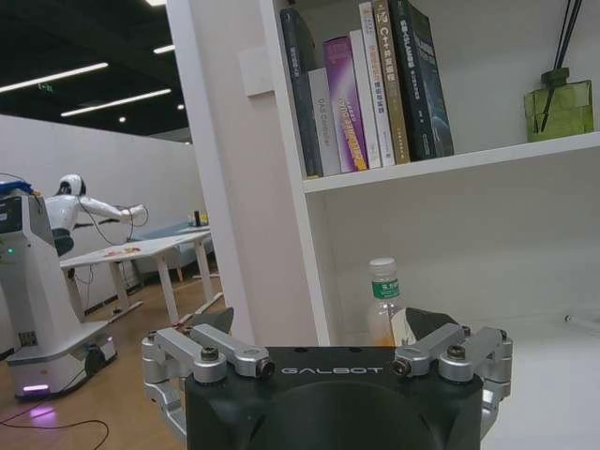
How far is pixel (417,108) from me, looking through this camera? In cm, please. roughly 54.0 centimetres
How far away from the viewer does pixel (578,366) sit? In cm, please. roughly 55.9 centimetres
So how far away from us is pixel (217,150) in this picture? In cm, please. roughly 80.1 centimetres
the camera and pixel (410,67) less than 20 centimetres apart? no
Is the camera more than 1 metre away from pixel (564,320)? no
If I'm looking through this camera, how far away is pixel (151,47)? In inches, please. roughly 230.0 inches
